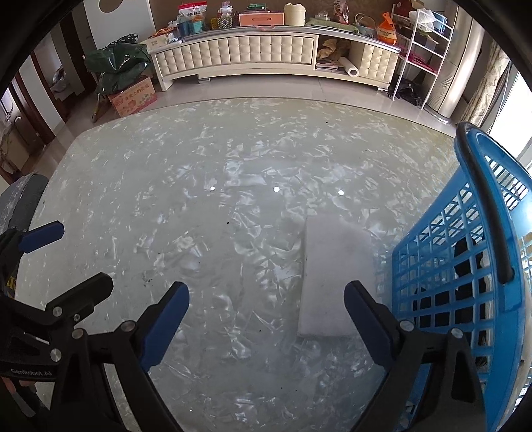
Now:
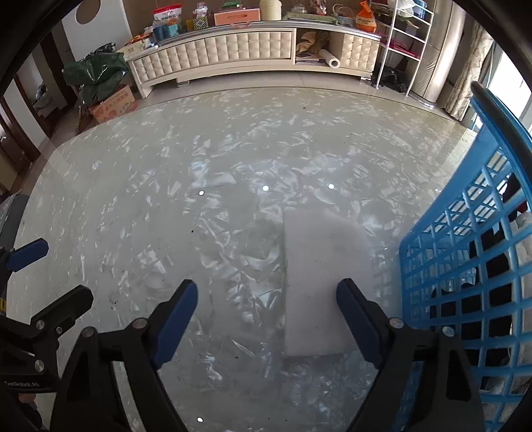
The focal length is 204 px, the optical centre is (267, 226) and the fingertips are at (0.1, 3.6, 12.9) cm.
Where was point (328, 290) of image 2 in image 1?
[337, 281]
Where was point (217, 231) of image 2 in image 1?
[249, 224]
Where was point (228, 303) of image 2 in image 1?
[256, 284]
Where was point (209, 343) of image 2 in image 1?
[236, 318]
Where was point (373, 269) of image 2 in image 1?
[375, 267]
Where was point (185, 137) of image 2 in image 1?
[219, 138]
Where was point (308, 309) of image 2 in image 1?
[320, 294]
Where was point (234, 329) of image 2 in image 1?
[260, 307]
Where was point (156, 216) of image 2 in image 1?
[193, 207]
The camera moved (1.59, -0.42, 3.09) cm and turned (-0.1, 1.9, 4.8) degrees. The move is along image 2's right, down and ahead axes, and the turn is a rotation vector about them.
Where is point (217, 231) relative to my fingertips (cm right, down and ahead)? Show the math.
Same point in image 1: (249, 224)
Lens distortion: small
Without the rotation = (249, 224) rotated by (0.1, -1.9, -4.8) degrees = (242, 225)
Disparity in x = 242 - 217 = 25 px
Pixels from centre = 242 - 267 = -25 px
Depth = (focal length * move right - pixels from centre * move ahead) / disparity = (204 * 1.59 - (-25) * 3.09) / 25 = (324.36 - (-77.25)) / 25 = 401.61 / 25 = 16.1 cm
Right of the camera = (x - centre x) * depth / focal length = (217 - 267) * 16.1 / 204 = -3.9 cm
Down from the camera = (y - centre y) * depth / focal length = (231 - 226) * 16.1 / 204 = 0.4 cm
From the fingertips = (right, down, depth) - fingertips = (-3.9, 0.4, 16.1) - (0.1, 3.6, 12.9) = (-4.0, -3.2, 3.2) cm
Is that point where the fingertips would close? no
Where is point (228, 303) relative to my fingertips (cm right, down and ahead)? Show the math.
Same point in image 1: (256, 284)
Lens distortion: too large to triangulate
Depth by eye ≈ 12.7 cm
Right of the camera ≈ -2.6 cm
Down from the camera ≈ 5.1 cm
From the fingertips = (right, down, depth) - fingertips = (-2.6, 5.1, 12.7) - (0.1, 3.6, 12.9) = (-2.7, 1.5, -0.2) cm
Is that point where the fingertips would close? maybe
